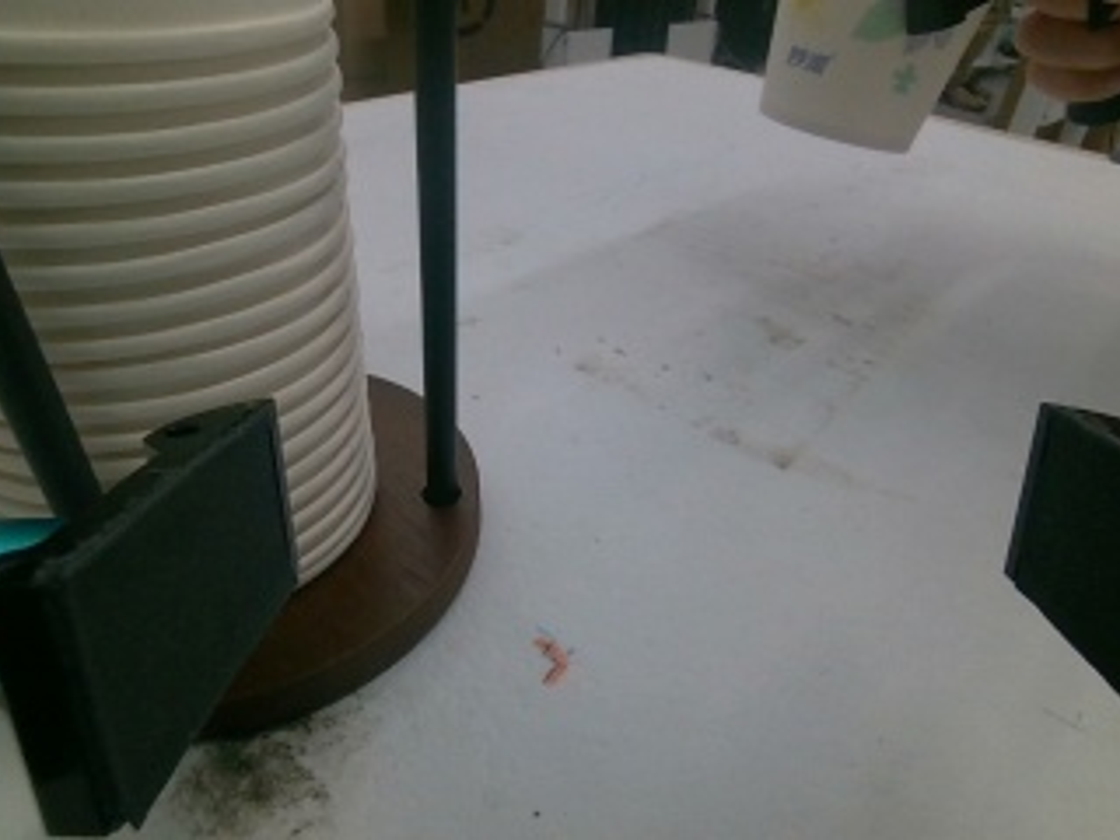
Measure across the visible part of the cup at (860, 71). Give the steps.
Physical span ≈ 5.6 cm
Opposite edges: (767, 66), (945, 77)
Apparent span = √((945 − 767)² + (77 − 66)²) = 178 px
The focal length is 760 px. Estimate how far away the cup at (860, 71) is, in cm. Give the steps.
Distance from the camera = focal length × physical span / apparent span = 760 × 5.6 / 178 = 23.9 cm
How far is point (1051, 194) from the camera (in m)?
0.44
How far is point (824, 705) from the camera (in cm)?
14.8
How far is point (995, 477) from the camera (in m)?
0.21
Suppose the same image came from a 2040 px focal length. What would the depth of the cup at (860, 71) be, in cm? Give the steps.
Distance from the camera = focal length × physical span / apparent span = 2040 × 5.6 / 178 = 64.2 cm
